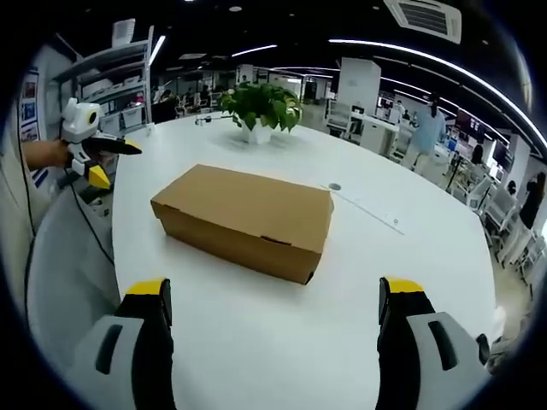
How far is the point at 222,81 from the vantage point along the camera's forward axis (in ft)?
17.66

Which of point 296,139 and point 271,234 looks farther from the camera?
point 296,139

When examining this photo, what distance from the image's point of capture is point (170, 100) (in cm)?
217.7

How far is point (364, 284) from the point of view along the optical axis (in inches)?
10.34

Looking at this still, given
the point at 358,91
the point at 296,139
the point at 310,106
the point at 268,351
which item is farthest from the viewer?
the point at 310,106

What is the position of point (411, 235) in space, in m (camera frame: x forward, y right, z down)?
(0.365, 0.358, 0.088)

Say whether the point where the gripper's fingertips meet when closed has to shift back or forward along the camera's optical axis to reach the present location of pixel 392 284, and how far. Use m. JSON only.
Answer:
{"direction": "back", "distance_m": 0.047}

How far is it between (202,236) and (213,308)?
11.7cm

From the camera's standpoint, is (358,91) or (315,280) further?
(358,91)

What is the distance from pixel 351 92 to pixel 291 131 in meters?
4.98

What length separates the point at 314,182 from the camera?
0.54 m

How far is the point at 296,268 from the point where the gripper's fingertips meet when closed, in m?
0.12

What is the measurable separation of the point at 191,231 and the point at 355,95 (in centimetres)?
587.3

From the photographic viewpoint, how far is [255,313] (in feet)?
0.73

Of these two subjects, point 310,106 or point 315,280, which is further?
point 310,106

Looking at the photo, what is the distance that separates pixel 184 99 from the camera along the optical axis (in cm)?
475.7

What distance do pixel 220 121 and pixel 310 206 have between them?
1.22 metres

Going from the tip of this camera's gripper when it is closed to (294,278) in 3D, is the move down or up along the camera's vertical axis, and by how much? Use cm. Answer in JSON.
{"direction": "down", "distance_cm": 6.3}

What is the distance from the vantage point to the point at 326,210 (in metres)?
0.28

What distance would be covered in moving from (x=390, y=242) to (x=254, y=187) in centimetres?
32.7

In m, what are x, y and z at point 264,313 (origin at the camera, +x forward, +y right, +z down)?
(0.222, -0.014, 0.161)

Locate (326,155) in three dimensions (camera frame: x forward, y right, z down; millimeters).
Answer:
(756, 228, -206)

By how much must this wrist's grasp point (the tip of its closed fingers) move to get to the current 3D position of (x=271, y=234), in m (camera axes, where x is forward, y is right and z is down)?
(0.101, -0.015, -0.013)

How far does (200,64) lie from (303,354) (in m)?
7.33

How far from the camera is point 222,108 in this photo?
71.8cm

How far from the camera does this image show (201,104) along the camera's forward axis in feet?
16.51

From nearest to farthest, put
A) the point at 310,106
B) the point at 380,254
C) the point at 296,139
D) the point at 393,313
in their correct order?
the point at 393,313 → the point at 380,254 → the point at 296,139 → the point at 310,106
